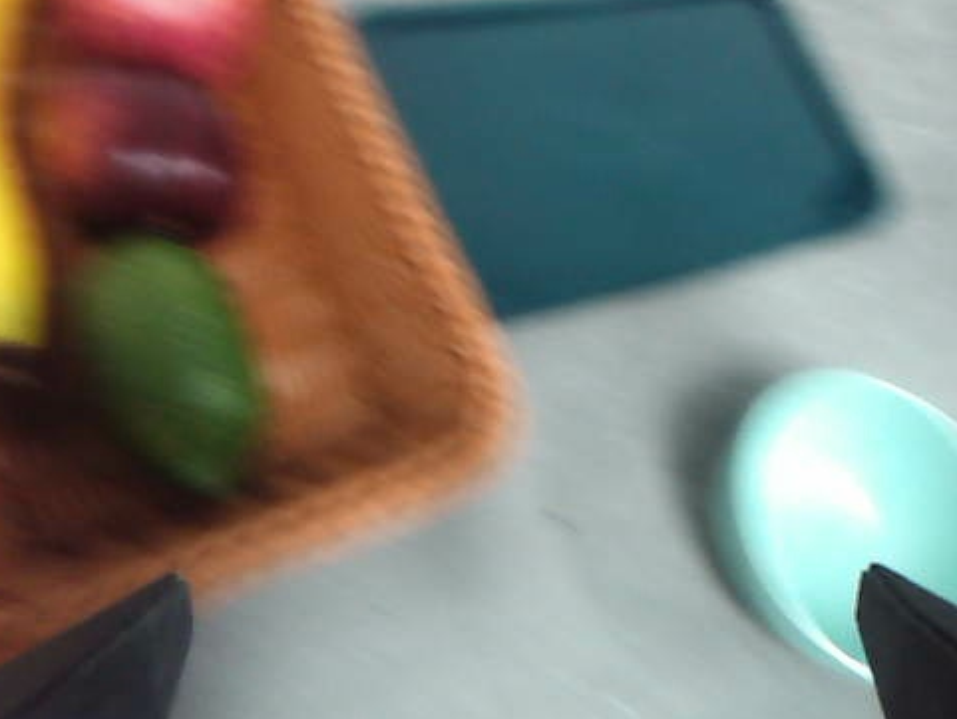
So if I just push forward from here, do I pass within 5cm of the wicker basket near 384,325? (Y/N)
N.
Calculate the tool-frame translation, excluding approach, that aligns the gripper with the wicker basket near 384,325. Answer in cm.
5.5cm left / 3.0cm down.
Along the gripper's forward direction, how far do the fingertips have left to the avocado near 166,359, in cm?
15.8cm.
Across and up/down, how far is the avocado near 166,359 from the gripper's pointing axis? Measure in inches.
4.4in left / 0.8in down.
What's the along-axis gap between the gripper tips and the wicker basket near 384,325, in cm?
22.1cm.
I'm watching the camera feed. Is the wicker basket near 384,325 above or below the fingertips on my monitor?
Above.
